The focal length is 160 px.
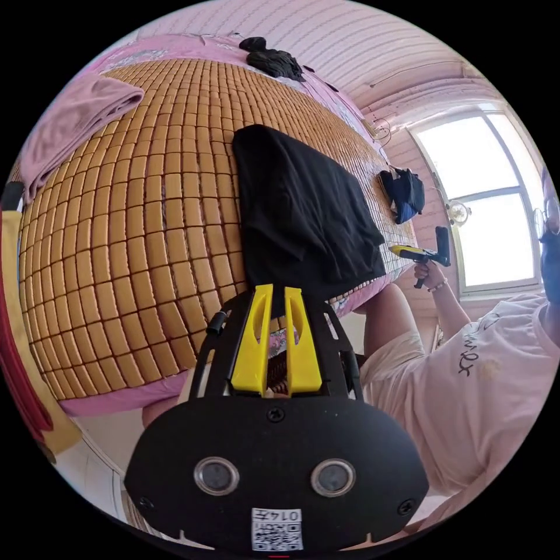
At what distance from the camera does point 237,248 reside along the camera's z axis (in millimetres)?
230

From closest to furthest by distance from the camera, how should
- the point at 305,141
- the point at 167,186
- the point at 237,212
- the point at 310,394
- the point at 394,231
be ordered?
the point at 310,394 < the point at 167,186 < the point at 237,212 < the point at 305,141 < the point at 394,231

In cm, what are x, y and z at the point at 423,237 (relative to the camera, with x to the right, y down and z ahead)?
(168.6, -57.4, 147.7)

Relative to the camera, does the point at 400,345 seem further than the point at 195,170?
Yes

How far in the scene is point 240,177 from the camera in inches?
8.95

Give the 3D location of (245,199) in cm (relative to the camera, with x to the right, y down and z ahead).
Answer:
(-5.8, -13.3, 23.1)

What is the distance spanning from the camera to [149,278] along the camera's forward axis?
15.8 cm

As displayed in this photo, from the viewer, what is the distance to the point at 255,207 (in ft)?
0.788

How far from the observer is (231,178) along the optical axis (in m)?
0.226

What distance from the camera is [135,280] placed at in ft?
0.489

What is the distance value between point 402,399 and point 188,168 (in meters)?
0.607

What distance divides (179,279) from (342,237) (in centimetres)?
33.2

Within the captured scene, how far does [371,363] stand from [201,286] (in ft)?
1.661

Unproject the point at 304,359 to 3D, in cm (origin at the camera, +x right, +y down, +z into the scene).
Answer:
(1.0, 3.4, 7.1)

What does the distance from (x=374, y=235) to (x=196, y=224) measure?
46.2cm

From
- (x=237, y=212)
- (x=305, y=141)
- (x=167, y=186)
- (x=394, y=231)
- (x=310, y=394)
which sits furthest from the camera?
(x=394, y=231)

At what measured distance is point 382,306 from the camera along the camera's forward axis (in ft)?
1.909

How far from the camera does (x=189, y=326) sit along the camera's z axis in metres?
0.180

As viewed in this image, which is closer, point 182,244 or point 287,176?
point 182,244

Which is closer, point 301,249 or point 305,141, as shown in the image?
point 301,249

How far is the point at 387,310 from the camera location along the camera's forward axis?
0.552 m

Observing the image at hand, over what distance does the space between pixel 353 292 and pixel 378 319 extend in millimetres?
273

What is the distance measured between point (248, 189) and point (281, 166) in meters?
0.070
